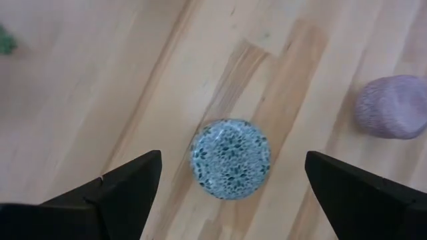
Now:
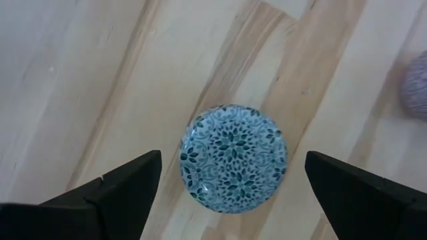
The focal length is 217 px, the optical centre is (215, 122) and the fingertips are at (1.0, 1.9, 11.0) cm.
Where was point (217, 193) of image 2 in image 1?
[219, 182]
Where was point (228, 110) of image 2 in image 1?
[228, 121]
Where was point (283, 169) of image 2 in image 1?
[267, 165]
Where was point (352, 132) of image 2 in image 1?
[320, 143]
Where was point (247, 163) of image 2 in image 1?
[241, 161]
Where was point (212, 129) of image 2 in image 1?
[217, 135]
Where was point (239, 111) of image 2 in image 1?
[236, 123]
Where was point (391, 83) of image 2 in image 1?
[346, 107]
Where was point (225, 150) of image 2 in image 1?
[226, 150]
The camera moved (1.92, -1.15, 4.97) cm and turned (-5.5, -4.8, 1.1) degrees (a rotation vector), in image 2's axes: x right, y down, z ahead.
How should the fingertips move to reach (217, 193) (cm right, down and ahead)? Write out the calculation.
Match in image 1: (219, 182)
Lens distortion: small
Corrected for the turn = (219, 182) rotated by (5.5, 4.8, -1.1) degrees = (238, 160)
Parallax in y = 160 - 193 = -33 px
Pixels from centre = 160 - 122 = 38 px
Depth = (focal length * move down - pixels from centre * move ahead) / parallax = (217 * (-1.15) - 38 * 4.97) / (-33) = (-249.55 - 188.86) / (-33) = -438.41 / (-33) = 13.3 cm
Right of the camera = (x - centre x) * depth / focal length = (217 - 215) * 13.3 / 217 = 0.1 cm
Down from the camera = (y - centre y) * depth / focal length = (193 - 122) * 13.3 / 217 = 4.4 cm
Offset = (right, down, depth) - fingertips = (0.1, 4.4, 13.3) - (1.0, 1.9, 11.0) = (-0.9, 2.5, 2.3) cm
Would the fingertips close on that exact spot? no
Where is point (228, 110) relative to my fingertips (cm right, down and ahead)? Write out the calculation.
Match in image 1: (228, 121)
Lens distortion: small
Corrected for the turn = (228, 121) rotated by (5.5, 4.8, -1.1) degrees = (246, 100)
Parallax in x = 246 - 228 = 18 px
Pixels from centre = 246 - 215 = 31 px
Depth = (focal length * move right - pixels from centre * move ahead) / parallax = (217 * 1.92 - 31 * 4.97) / 18 = (416.64 - 154.07) / 18 = 262.57 / 18 = 14.6 cm
Right of the camera = (x - centre x) * depth / focal length = (228 - 215) * 14.6 / 217 = 0.9 cm
Down from the camera = (y - centre y) * depth / focal length = (110 - 122) * 14.6 / 217 = -0.8 cm
Offset = (right, down, depth) - fingertips = (0.9, -0.8, 14.6) - (1.0, 1.9, 11.0) = (-0.1, -2.7, 3.6) cm
Would the fingertips close on that exact spot? no
